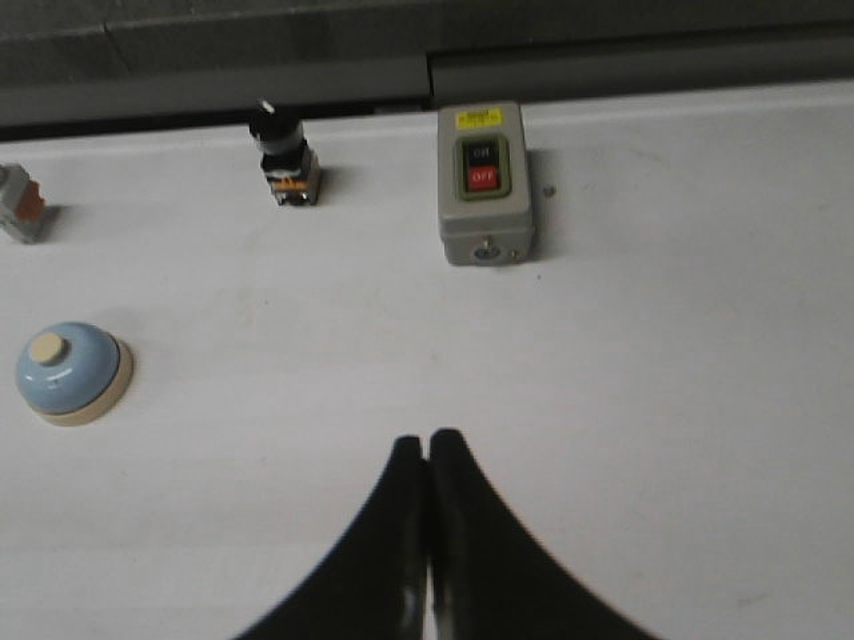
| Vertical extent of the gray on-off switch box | 5.4 cm |
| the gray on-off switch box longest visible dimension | 11.0 cm |
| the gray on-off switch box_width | 5.6 cm |
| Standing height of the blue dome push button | 4.2 cm |
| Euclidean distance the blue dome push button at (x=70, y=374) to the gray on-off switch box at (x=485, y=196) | 26.6 cm |
